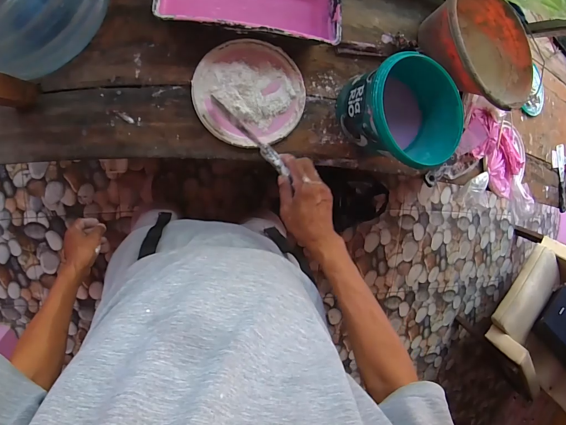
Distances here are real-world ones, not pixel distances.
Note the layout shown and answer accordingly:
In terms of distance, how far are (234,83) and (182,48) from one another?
104 mm

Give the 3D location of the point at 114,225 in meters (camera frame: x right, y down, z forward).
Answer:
(-0.640, 0.042, 1.201)

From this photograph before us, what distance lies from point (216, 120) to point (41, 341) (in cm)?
41.2

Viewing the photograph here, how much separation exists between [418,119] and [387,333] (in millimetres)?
373

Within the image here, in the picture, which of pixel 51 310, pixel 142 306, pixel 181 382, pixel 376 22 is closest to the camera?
pixel 181 382

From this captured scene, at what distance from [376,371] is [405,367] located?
39 millimetres

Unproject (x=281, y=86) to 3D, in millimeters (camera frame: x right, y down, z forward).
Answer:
(5, -207, 541)

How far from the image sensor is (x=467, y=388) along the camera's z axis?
6.473ft

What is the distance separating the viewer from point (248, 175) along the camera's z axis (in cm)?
123.9

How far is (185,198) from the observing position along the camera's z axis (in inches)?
48.56

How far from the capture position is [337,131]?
23.14 inches

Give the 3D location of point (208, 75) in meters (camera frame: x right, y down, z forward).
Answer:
(-0.109, -0.221, 0.508)

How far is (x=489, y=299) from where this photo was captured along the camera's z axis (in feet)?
5.985

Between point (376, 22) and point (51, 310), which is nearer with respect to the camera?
point (51, 310)

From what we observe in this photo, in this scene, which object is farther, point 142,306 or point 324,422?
point 142,306

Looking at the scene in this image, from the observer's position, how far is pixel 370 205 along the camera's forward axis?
1.206 m

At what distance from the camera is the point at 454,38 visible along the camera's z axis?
45.2 centimetres

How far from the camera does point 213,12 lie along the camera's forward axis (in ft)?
1.587

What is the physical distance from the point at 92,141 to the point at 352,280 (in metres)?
0.445

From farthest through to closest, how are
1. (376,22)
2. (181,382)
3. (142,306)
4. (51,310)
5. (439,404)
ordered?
(376,22) → (51,310) → (439,404) → (142,306) → (181,382)

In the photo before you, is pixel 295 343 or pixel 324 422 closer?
pixel 324 422

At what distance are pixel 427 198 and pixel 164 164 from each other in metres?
1.167

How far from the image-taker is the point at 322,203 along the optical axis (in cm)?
45.2
